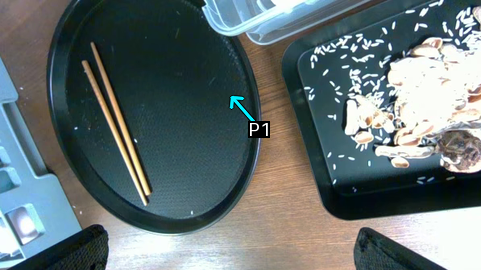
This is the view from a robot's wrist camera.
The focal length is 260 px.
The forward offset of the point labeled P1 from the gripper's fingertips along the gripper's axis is 24.2 cm.
